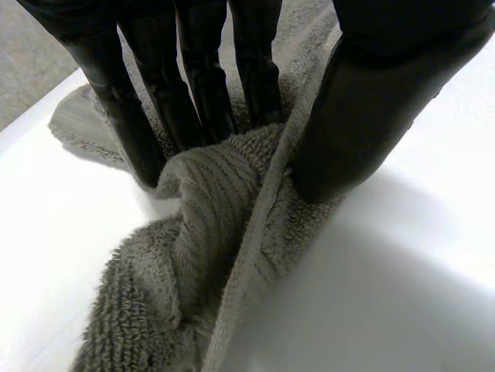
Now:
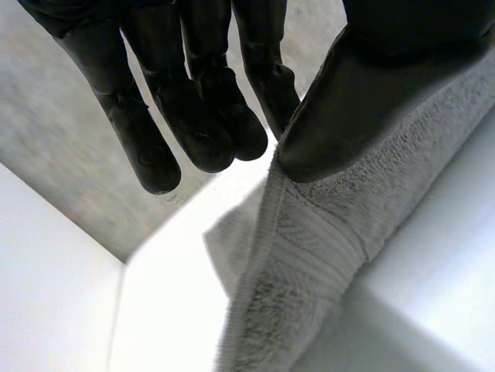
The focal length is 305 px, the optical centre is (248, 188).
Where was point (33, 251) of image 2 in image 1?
out of view
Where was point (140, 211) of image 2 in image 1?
out of view
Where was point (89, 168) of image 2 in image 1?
out of view
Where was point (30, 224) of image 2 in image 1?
out of view
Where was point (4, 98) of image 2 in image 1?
out of view
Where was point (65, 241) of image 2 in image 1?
out of view
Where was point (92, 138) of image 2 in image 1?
out of view
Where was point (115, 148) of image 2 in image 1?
out of view
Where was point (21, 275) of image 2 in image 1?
out of view
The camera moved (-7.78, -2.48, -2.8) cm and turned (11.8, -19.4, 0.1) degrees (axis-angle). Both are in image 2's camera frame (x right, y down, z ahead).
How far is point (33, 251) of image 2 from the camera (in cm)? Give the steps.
Match in image 1: out of view, so can't triangulate
Depth by eye ≈ 46.3 cm
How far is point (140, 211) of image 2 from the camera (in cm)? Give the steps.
Match in image 1: out of view, so can't triangulate
Depth by eye ≈ 65.7 cm
